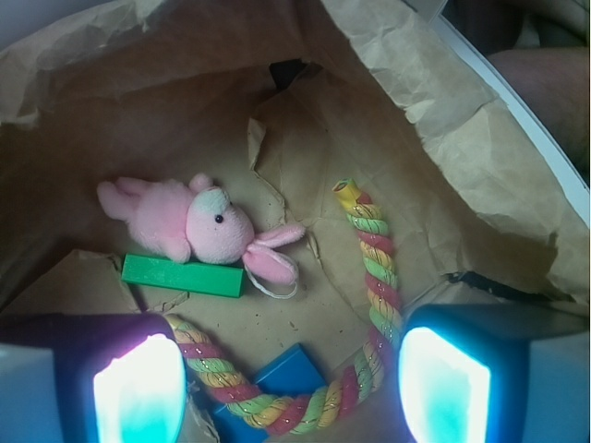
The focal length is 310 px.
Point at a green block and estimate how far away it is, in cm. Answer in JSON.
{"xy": [152, 271], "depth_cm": 17.4}
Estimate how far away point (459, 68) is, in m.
0.08
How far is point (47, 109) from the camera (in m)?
0.11
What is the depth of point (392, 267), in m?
0.19
